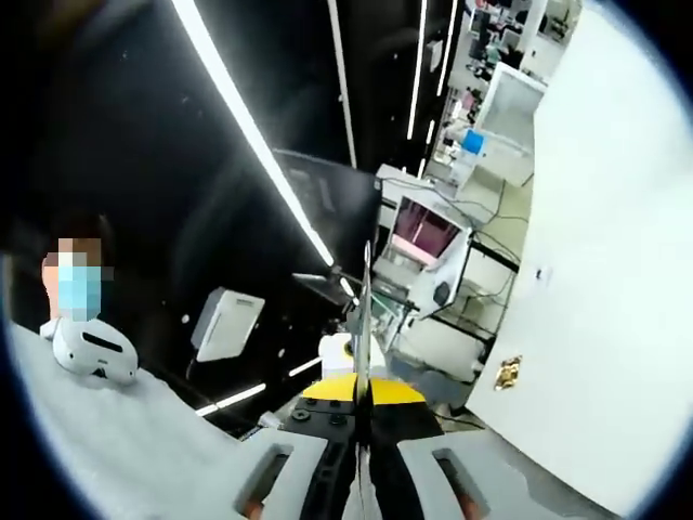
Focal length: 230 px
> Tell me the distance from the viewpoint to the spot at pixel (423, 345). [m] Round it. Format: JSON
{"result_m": 1.65}
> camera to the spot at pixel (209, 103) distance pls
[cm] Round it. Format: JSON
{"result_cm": 119}
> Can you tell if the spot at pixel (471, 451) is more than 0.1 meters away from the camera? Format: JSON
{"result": false}
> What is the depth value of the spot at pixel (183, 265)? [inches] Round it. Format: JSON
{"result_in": 68}
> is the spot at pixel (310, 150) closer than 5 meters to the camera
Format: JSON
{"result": true}
